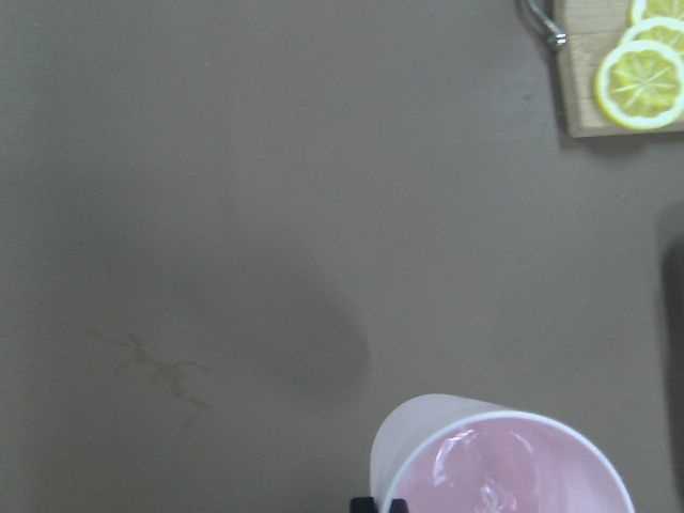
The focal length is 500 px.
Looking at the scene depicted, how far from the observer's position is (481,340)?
1.013ft

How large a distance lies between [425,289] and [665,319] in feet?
0.503

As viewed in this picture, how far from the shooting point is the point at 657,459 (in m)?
0.302

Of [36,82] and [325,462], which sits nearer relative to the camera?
[325,462]

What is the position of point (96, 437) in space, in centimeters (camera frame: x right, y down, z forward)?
(-14.6, 10.6, 29.4)

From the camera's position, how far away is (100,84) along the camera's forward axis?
0.325 meters

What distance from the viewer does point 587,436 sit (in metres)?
0.302

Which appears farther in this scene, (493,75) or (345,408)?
(493,75)

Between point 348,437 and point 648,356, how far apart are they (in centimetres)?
19.3

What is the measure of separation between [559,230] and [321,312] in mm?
162

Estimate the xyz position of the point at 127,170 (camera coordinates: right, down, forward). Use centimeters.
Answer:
(-13.7, -5.7, 31.7)

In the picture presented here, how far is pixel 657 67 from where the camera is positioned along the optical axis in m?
0.311

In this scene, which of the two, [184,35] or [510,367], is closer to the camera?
[510,367]

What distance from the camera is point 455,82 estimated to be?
333 mm

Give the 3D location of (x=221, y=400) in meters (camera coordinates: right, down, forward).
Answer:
(-0.073, 0.085, 0.299)

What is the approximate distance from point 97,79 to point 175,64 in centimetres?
5.2

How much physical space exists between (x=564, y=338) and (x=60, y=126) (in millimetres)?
348

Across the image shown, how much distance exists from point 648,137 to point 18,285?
1.365ft

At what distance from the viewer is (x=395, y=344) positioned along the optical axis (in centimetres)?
30.7

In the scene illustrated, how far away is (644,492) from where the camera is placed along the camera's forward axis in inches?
11.76

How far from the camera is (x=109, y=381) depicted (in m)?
0.299
